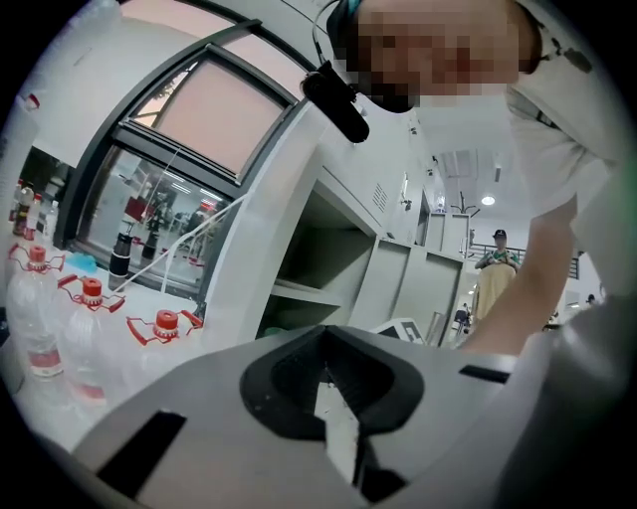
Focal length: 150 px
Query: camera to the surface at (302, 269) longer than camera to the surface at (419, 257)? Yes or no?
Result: yes
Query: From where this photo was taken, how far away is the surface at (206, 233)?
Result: roughly 736 mm
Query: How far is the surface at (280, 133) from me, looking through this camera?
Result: roughly 790 mm
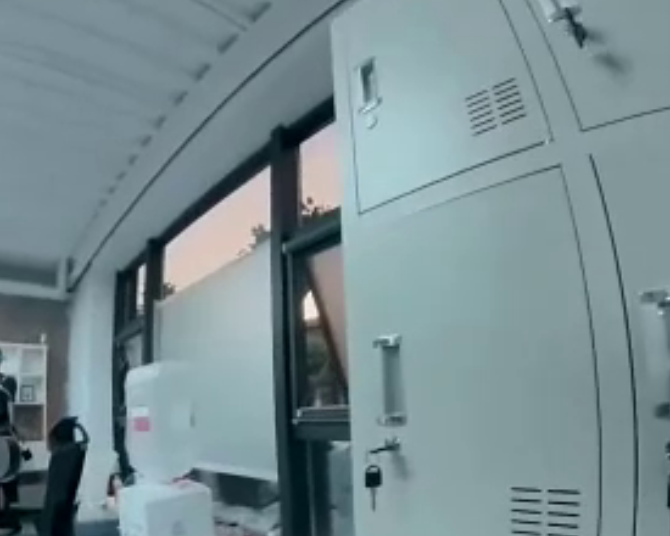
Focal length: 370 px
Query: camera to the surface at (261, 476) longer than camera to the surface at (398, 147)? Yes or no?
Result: yes
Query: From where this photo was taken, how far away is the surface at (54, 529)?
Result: roughly 1150 mm
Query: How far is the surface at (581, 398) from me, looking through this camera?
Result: roughly 278 mm
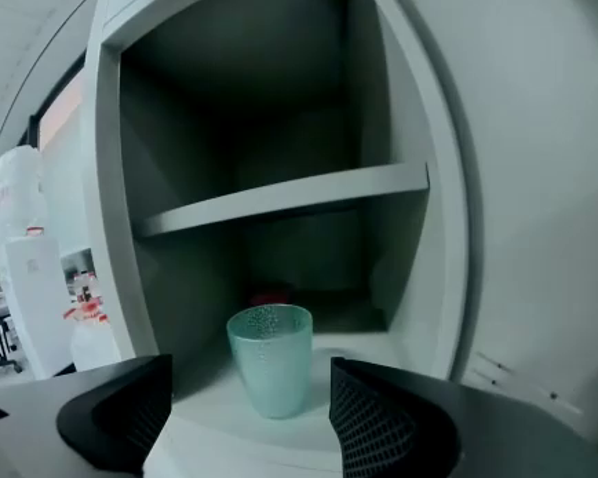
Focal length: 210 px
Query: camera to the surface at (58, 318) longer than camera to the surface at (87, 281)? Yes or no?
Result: no
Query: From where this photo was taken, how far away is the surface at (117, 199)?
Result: roughly 143 mm
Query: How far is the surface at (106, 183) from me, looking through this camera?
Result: roughly 132 mm
